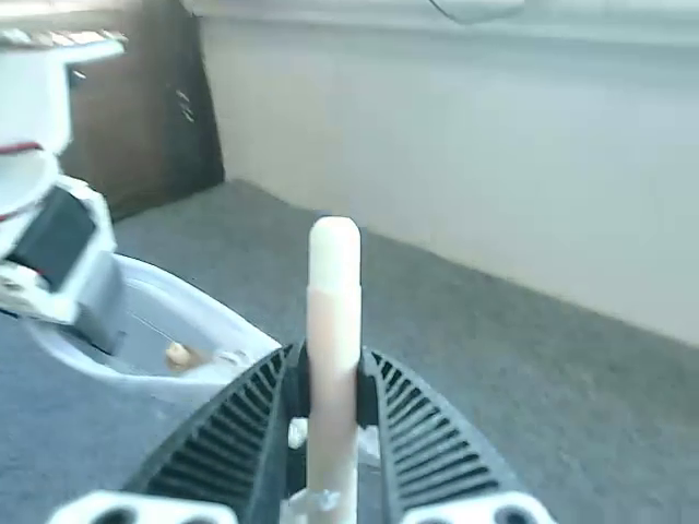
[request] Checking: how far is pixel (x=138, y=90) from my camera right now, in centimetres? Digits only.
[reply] 62.5
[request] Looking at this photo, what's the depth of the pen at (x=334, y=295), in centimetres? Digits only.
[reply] 12.2
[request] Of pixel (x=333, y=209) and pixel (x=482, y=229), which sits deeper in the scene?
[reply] pixel (x=333, y=209)
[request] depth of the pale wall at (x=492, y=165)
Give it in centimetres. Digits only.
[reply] 48.4
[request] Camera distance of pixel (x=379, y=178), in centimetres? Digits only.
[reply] 59.0
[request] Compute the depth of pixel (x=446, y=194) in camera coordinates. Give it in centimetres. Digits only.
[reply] 53.7
